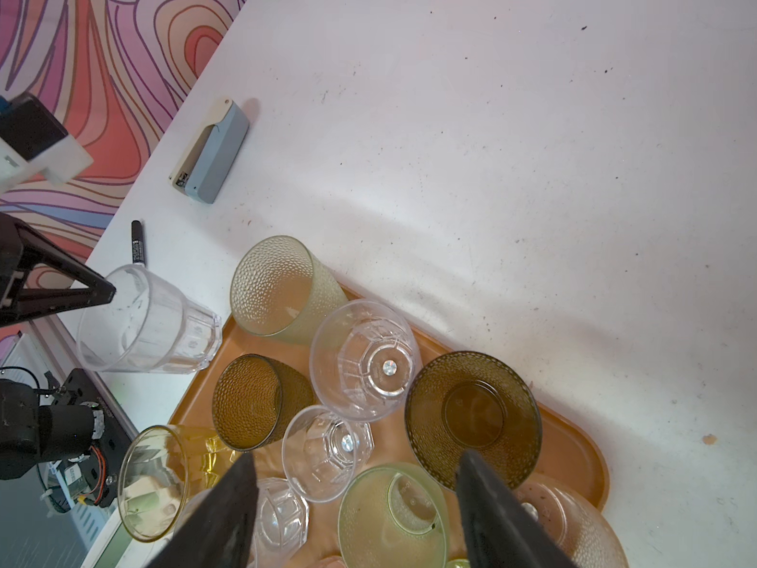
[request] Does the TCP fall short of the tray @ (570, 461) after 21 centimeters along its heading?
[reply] No.
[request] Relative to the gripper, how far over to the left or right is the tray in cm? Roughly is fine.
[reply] Right by 17 centimeters.
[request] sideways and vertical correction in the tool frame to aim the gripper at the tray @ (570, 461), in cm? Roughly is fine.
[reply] Right by 17 centimeters; down by 13 centimeters.
